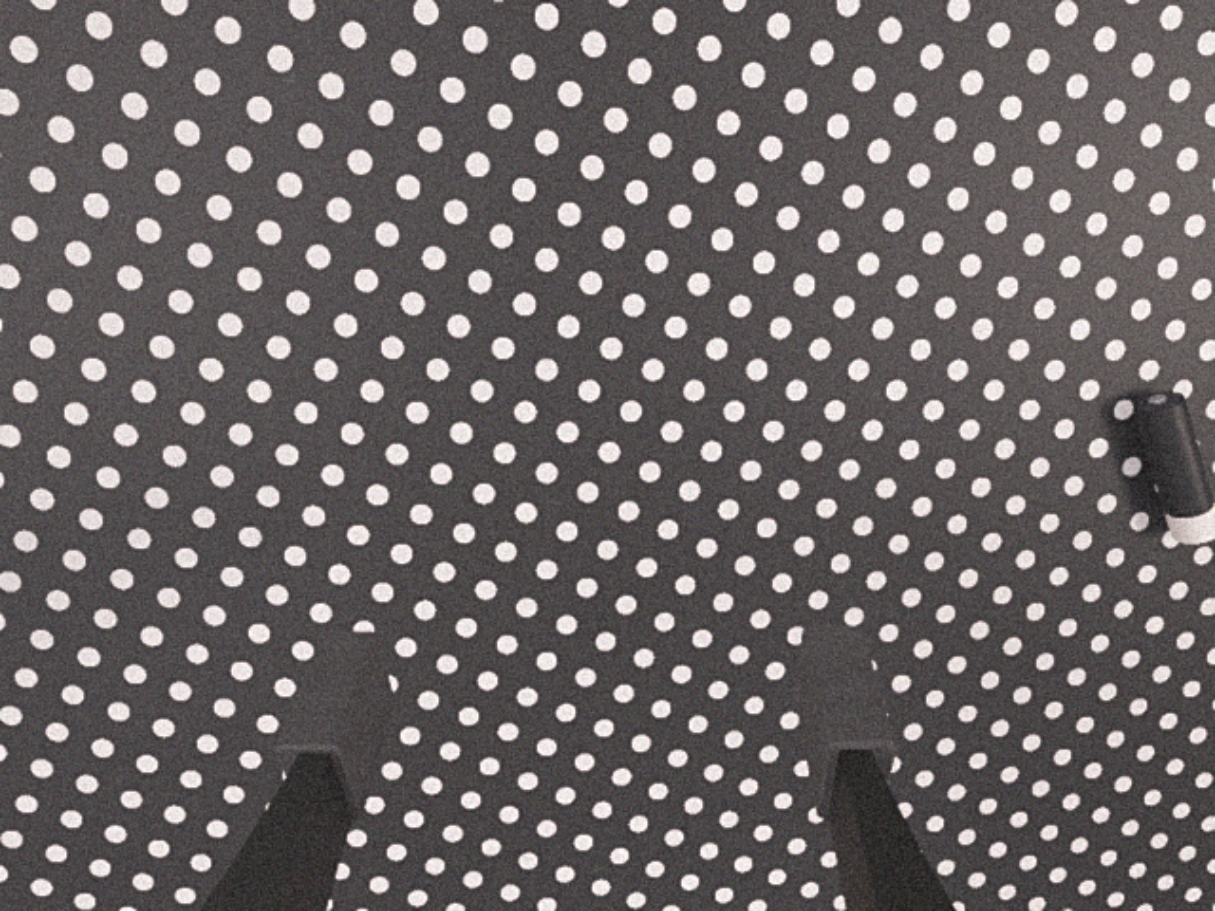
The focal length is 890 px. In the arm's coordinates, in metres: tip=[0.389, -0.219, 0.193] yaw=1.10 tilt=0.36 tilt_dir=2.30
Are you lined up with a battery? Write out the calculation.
Battery: at (1177, 465)
Going straight down, the gripper lands at: (557, 464)
Offset right in the picture ≈ 0.196 m
Offset up in the picture ≈ -0.008 m
Picture right, in the arm's axes = (cos(yaw), sin(yaw)) = (cos(1.10), sin(1.10)) = (0.454, 0.891)
Picture up, in the arm's axes = (-sin(yaw), cos(yaw)) = (-0.891, 0.454)
Move = offset right × picture right + offset up × picture up = 0.196 × (0.454, 0.891) + (-0.008) × (-0.891, 0.454) = (0.096, 0.171) m
New position = tip + move = (0.389, -0.219) + (0.096, 0.171) = (0.485, -0.048) m
Length of the move = √(0.096² + 0.171²) = 0.196 m
Lined up (within 0.02 m)? 0.196 ≥ 0.02, so no
